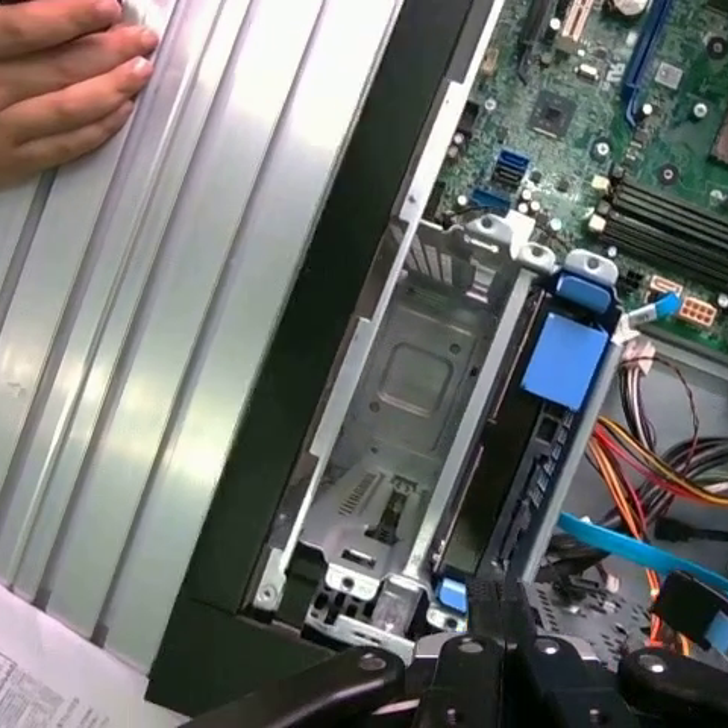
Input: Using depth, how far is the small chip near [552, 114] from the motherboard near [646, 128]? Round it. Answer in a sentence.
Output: Measured in 3D, the distance from the small chip near [552, 114] to the motherboard near [646, 128] is 5 centimeters.
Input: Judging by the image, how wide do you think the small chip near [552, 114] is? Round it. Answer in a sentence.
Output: Side to side, the width of the small chip near [552, 114] is about 2 centimeters.
